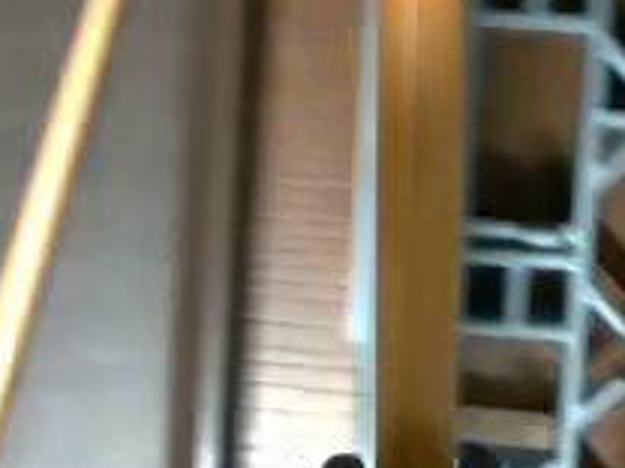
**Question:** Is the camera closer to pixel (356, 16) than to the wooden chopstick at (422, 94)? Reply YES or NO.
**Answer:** NO

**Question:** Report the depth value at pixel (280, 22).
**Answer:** 22.2 centimetres

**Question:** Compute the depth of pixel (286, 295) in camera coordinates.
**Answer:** 23.1 centimetres

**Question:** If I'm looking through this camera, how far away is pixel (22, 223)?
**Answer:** 23.8 centimetres

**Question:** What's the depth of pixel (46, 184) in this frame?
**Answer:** 23.5 centimetres

